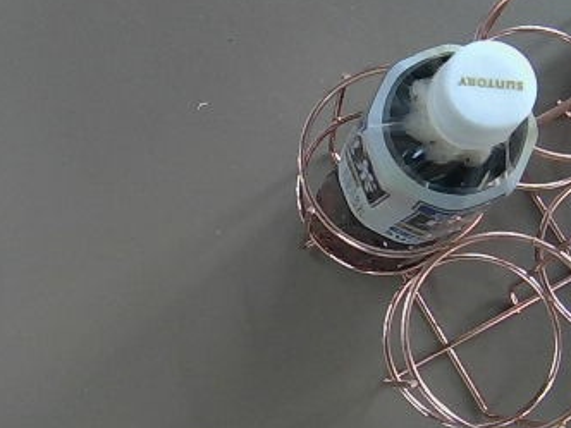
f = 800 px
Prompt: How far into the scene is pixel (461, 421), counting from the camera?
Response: 416 mm

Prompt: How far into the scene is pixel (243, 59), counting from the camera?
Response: 484 mm

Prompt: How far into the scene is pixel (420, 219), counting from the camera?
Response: 306 mm

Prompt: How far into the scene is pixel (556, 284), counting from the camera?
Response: 456 mm

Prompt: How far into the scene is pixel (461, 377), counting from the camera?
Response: 444 mm

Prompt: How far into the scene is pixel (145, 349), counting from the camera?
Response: 445 mm

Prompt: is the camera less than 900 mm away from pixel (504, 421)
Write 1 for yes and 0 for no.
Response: 1

